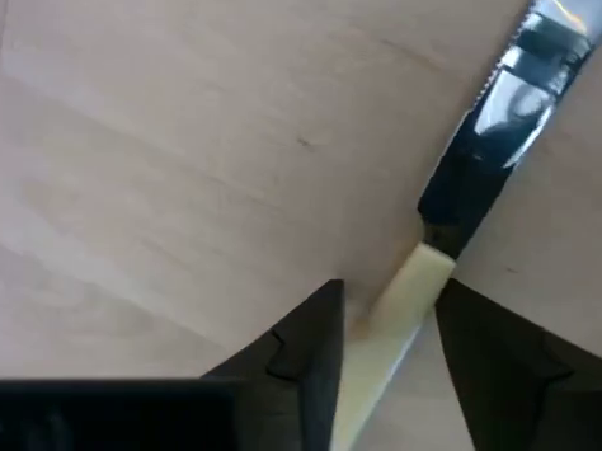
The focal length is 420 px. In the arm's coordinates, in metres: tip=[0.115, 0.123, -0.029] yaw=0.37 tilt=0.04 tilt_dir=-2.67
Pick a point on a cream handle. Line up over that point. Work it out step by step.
Cream handle: at (382, 334)
Where the gripper would land: (390, 295)
Offset right in the image ~ -0.002 m
Offset up in the image ~ -0.002 m
Image right, in the arm's axes = (cos(yaw), sin(yaw)) = (cos(0.37), sin(0.37)) = (0.932, 0.362)
Image up, in the arm's axes = (-sin(yaw), cos(yaw)) = (-0.362, 0.932)
Move = offset right * image right + offset up * image up = -0.002 * (0.932, 0.362) + (-0.002) * (-0.362, 0.932) = (-0.001, -0.003) m
New position = tip + move = (0.115, 0.123) + (-0.001, -0.003) = (0.114, 0.120) m
Length of the move = sqrt((-0.001)**2 + (-0.003)**2) = 0.003 m
Lined up before the move (within 0.02 m)? 0.003 < 0.02, so yes
